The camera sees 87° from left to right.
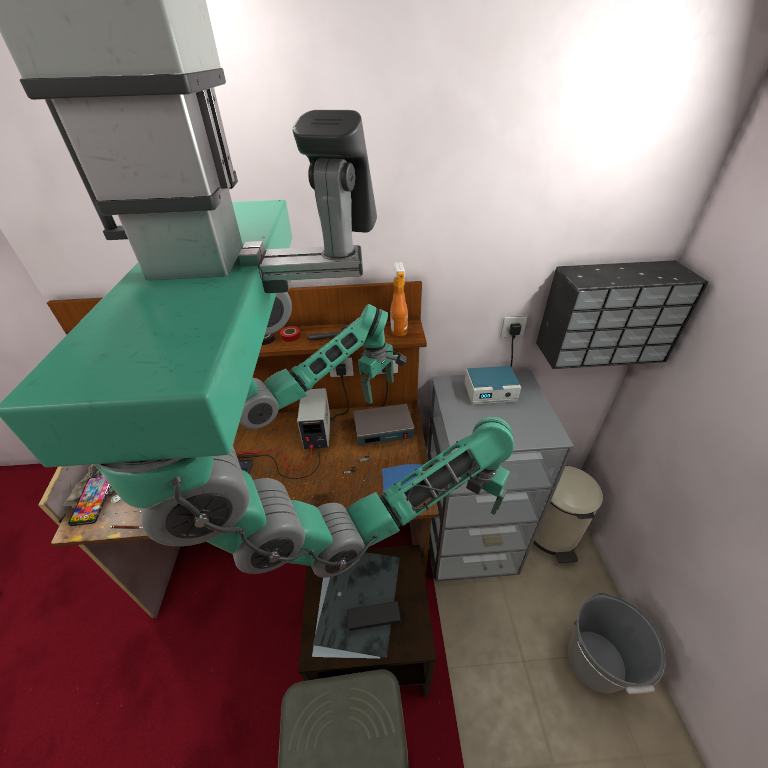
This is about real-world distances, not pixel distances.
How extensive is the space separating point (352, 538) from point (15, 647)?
191.6cm

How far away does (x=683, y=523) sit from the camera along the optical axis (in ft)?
4.485

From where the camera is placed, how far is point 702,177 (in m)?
1.156

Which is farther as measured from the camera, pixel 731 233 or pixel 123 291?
pixel 731 233

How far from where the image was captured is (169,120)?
409 millimetres

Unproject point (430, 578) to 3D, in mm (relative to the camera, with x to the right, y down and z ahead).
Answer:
(211, 883, 1823)

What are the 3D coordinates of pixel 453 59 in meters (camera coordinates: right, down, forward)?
(0.164, -0.764, 0.945)

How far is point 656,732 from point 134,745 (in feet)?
5.991

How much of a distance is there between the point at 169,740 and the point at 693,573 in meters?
1.893

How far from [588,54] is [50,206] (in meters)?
1.428

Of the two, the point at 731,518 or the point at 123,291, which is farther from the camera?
the point at 731,518

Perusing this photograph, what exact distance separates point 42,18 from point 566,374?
1.645 m

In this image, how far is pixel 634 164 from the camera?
44.12 inches

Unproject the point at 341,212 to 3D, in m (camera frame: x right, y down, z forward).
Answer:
(-0.055, -0.221, 0.517)

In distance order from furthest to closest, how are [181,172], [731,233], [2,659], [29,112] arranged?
[2,659], [731,233], [29,112], [181,172]

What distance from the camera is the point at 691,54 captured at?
3.185 feet

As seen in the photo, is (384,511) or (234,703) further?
(234,703)

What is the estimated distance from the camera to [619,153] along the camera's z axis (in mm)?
1100

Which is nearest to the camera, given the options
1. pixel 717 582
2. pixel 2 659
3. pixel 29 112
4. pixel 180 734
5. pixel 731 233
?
pixel 29 112

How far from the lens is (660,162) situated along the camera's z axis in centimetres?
112.2

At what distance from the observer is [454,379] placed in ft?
5.019

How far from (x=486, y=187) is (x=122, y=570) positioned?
1.831m

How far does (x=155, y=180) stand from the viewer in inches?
17.42
